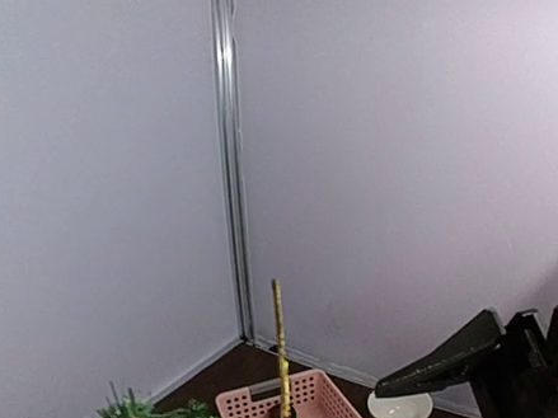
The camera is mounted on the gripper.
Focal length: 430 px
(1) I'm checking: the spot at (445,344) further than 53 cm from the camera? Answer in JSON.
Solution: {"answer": false}
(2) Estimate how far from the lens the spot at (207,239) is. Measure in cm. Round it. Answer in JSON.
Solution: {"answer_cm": 94}
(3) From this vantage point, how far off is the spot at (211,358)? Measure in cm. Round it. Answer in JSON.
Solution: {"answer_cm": 95}
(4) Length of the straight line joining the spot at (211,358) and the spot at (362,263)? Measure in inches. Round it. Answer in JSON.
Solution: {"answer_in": 17}
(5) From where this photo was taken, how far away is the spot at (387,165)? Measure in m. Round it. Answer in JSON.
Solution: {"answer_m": 0.75}
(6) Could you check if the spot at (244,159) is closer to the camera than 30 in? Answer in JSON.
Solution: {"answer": false}
